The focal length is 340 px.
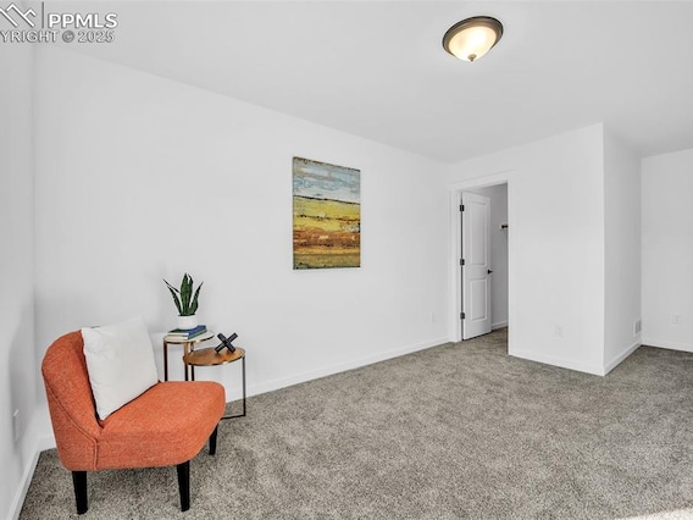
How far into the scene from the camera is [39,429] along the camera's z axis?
6.93ft

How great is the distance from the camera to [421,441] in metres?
2.12

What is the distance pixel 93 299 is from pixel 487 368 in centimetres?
343

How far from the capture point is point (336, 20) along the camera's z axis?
1862 mm

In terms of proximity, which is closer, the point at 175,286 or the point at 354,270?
the point at 175,286

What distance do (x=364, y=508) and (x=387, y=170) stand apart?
10.5 feet

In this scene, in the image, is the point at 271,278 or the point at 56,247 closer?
the point at 56,247

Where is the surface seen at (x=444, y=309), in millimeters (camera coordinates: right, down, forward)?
(1324, 662, 4556)

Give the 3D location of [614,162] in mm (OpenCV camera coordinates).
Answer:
(2788, -1009, 3483)

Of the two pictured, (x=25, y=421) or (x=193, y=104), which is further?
(x=193, y=104)

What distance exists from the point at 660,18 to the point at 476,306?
3.65m

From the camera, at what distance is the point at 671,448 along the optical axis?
1981 millimetres

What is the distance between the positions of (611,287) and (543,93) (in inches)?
83.0

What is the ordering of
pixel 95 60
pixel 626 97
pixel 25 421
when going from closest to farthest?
pixel 25 421, pixel 95 60, pixel 626 97

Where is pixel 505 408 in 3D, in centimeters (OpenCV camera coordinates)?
(121, 112, 256)

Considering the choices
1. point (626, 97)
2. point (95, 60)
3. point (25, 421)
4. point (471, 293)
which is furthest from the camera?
point (471, 293)

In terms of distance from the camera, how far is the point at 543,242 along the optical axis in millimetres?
3653

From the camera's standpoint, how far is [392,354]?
3.89 m

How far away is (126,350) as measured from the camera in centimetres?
176

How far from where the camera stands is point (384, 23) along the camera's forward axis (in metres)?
1.89

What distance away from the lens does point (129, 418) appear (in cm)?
158

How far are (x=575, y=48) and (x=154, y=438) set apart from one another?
10.2ft

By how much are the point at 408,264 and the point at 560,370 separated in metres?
1.90
